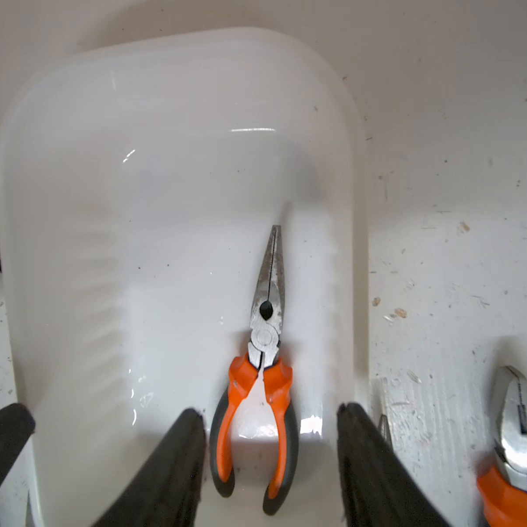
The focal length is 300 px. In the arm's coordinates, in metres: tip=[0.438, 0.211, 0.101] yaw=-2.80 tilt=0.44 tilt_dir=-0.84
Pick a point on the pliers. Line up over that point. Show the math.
Pliers: pixel (269, 297)
Going straight down, the gripper lands at: (290, 337)
Offset right in the picture ≈ -0.012 m
Offset up in the picture ≈ 0.025 m
Picture right, in the arm's axes = (cos(yaw), sin(yaw)) = (cos(-2.80), sin(-2.80)) = (-0.942, -0.335)
Picture up, in the arm's axes = (-sin(yaw), cos(yaw)) = (0.335, -0.942)
Move = offset right · picture right + offset up · picture up = -0.012 · (-0.942, -0.335) + 0.025 · (0.335, -0.942) = (0.020, -0.020) m
New position = tip + move = (0.438, 0.211) + (0.020, -0.020) = (0.458, 0.191) m
Length of the move = √(0.020² + (-0.020)²) = 0.028 m
Lined up before moving (within 0.02 m)? 0.028 ≥ 0.02, so no
